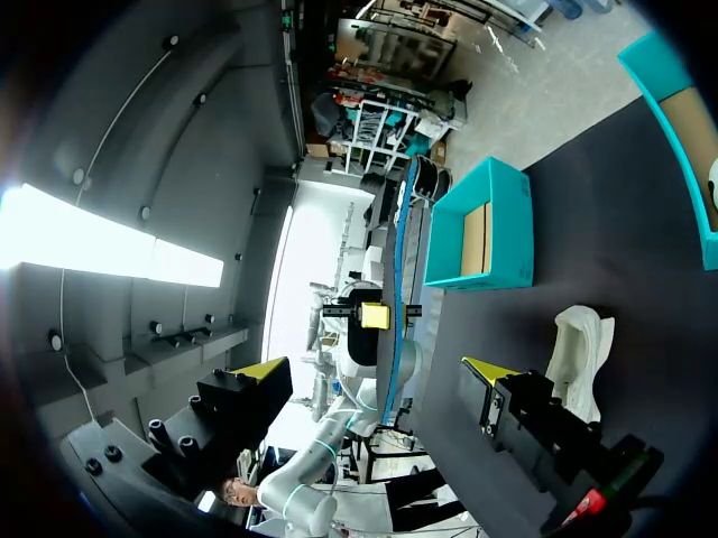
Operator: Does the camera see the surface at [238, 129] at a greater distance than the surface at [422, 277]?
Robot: yes
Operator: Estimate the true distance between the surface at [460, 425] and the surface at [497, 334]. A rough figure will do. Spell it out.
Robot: thirty-two centimetres
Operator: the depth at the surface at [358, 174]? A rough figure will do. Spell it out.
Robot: four hundred eighty centimetres
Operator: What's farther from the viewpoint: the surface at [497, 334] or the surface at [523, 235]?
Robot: the surface at [497, 334]
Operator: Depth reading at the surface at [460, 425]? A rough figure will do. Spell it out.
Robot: sixty centimetres
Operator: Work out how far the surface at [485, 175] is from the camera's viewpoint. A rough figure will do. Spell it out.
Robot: fifty-five centimetres
